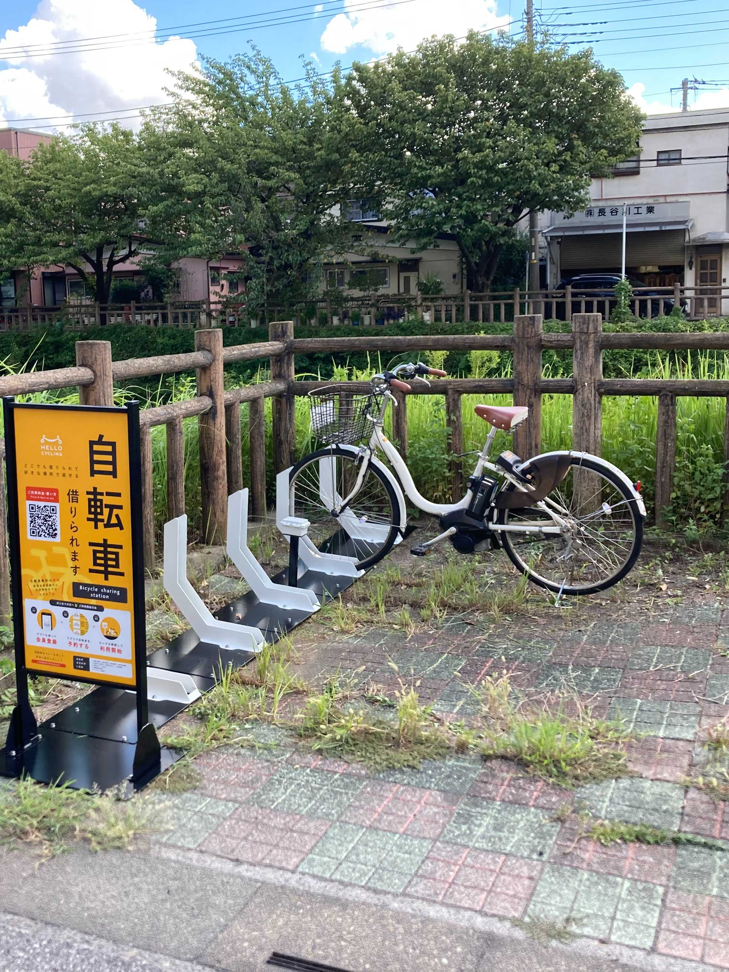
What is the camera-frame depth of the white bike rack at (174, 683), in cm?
417.2
